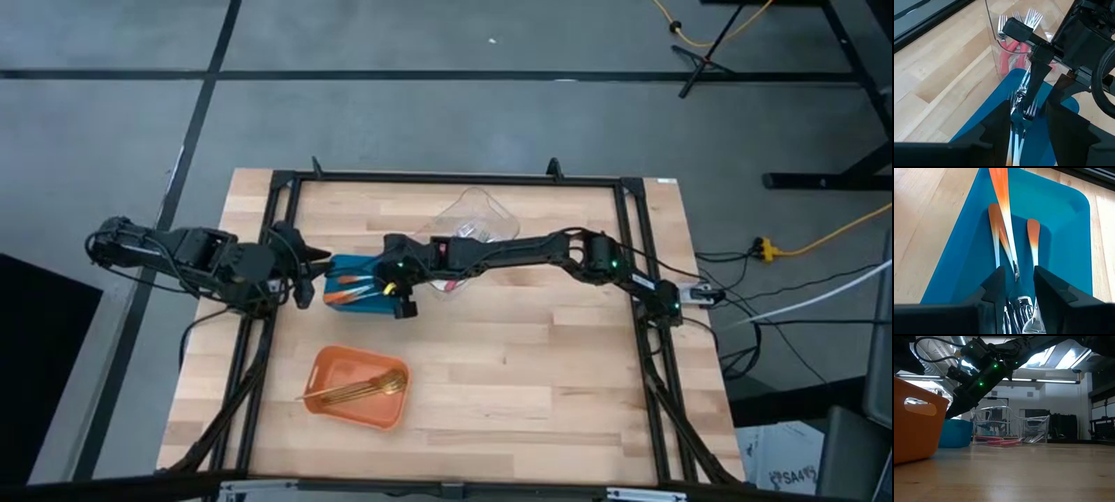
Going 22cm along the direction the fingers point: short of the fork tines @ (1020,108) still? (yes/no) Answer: no
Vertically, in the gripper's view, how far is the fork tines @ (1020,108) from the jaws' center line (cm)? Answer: down 8.2cm
